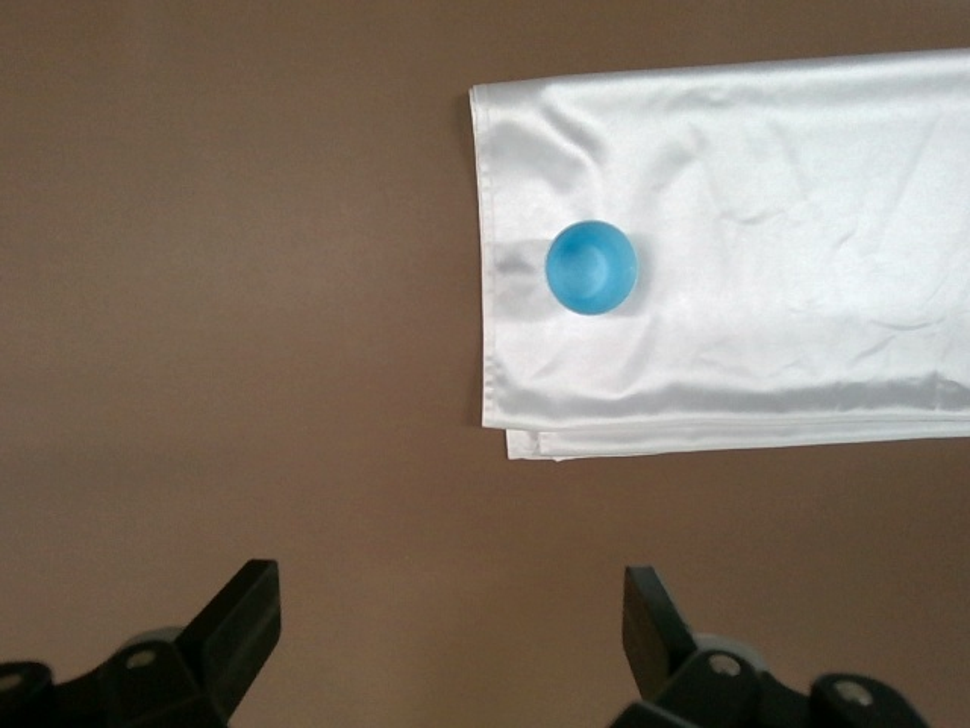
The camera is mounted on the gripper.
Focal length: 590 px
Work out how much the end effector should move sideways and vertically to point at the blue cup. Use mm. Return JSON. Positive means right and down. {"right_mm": 90, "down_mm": -121}
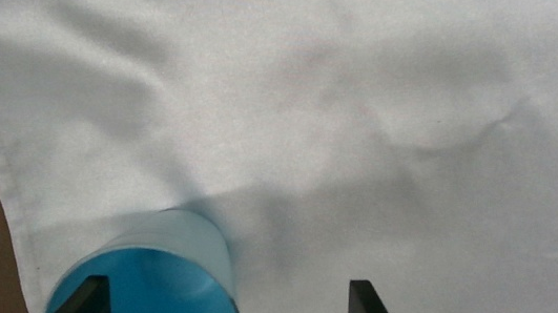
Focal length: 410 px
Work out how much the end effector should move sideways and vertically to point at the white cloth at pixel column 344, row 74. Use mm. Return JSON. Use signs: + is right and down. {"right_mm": 58, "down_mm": -95}
